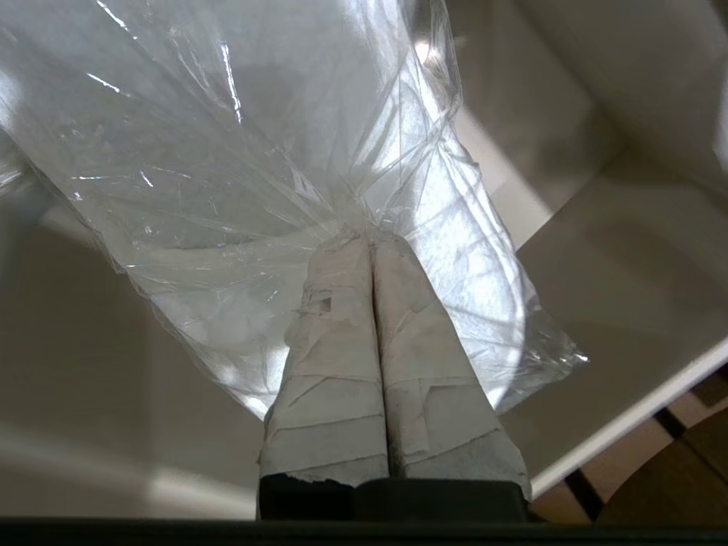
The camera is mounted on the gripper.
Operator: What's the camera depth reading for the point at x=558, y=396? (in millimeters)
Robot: 309
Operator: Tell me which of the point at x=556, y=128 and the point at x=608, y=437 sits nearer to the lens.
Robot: point at x=608, y=437
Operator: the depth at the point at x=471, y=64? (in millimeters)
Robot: 287
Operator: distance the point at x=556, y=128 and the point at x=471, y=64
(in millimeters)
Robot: 83
